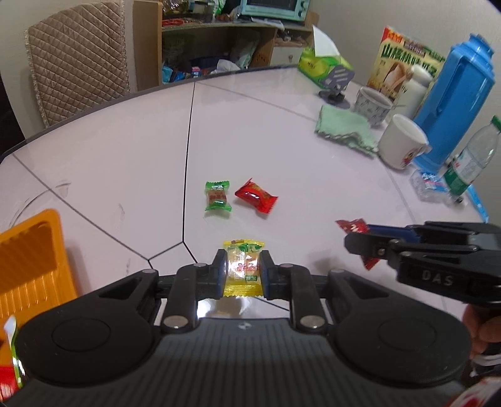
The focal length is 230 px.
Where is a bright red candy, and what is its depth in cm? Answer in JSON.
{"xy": [256, 196], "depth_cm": 28.0}
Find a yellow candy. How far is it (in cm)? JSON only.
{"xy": [243, 266], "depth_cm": 14.5}
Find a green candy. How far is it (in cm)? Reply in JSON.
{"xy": [218, 195], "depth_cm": 27.6}
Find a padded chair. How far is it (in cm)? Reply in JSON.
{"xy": [78, 53], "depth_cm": 61.8}
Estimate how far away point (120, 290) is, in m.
0.077
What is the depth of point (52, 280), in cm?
18.4
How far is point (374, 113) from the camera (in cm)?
44.3
